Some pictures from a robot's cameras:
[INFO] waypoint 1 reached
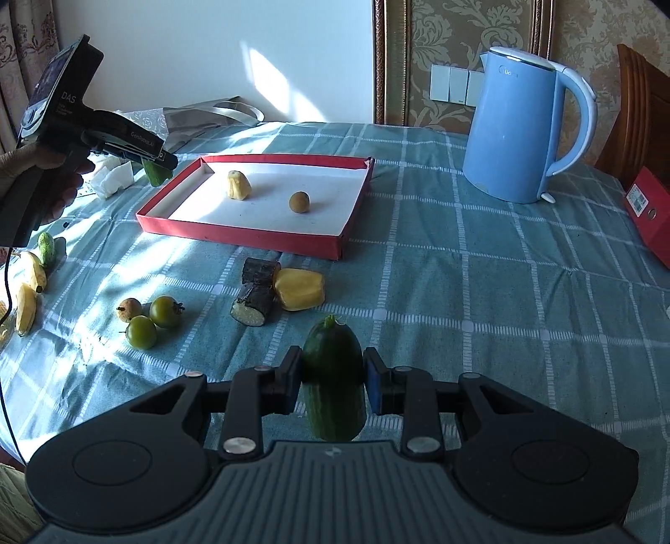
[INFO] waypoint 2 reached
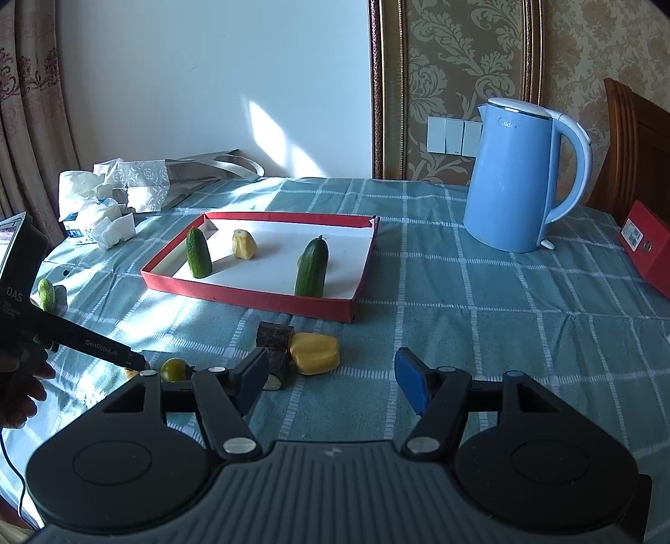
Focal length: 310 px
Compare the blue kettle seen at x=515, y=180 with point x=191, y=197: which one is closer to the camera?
The blue kettle seen at x=515, y=180

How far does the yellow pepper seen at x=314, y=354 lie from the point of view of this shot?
About 29.5 cm

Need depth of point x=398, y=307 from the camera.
About 36.8 cm

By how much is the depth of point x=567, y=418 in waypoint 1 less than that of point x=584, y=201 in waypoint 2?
58.3 cm

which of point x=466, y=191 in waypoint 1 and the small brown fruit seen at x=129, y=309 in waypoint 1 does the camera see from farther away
Point x=466, y=191 in waypoint 1

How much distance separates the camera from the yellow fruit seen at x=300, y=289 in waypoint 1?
About 30.0 cm

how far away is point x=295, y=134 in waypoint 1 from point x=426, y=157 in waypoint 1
About 27.6 cm

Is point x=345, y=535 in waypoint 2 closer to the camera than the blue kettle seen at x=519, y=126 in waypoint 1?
Yep

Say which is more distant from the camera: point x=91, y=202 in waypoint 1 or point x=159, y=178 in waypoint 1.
Point x=91, y=202 in waypoint 1

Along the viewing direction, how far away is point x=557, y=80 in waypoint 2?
About 51.7 cm

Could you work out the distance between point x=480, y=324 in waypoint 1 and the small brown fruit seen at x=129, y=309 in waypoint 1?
About 37.3 cm

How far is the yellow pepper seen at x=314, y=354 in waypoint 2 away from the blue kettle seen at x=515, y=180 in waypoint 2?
About 37.4 cm

